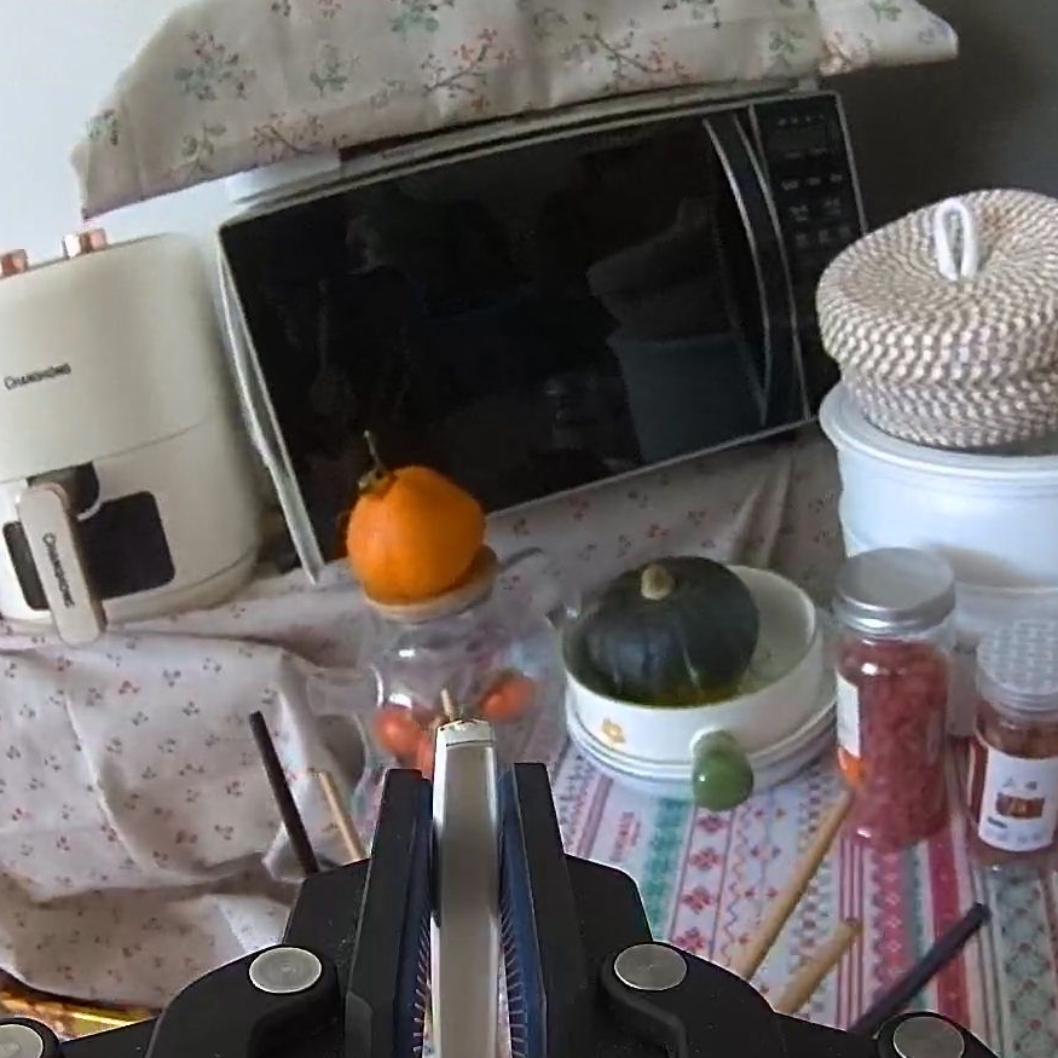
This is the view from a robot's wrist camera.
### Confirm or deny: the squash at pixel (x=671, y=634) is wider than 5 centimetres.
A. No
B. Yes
B. Yes

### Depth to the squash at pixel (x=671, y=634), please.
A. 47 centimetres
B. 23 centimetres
A. 47 centimetres

